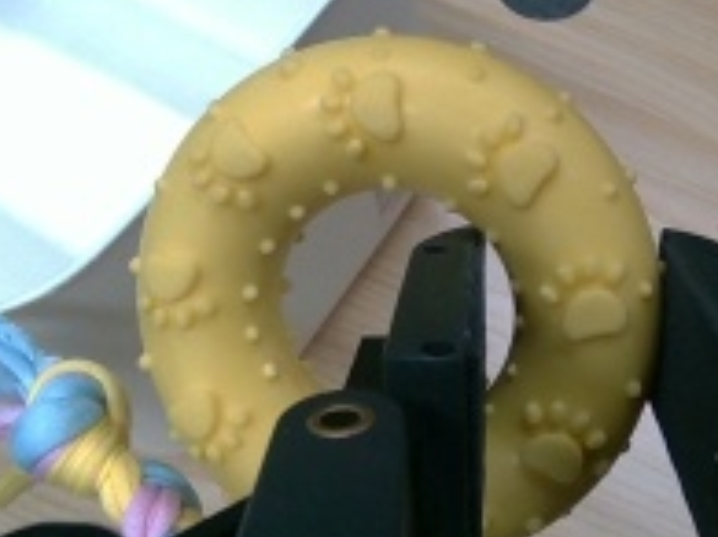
the white bin at (5,64) ↔ point (53,351) distance (centimeters): 25.4
camera-to-point (705,310) distance (centimeters): 7.9
proximity winner the white bin at (5,64) vs point (498,134): point (498,134)
point (532,244) vs point (53,351) farther: point (53,351)
point (388,137) z distance from camera (centimeters): 9.3
depth at point (274,498) (centimeters): 6.4
range point (274,498) to point (152,303) (centimeters): 4.3
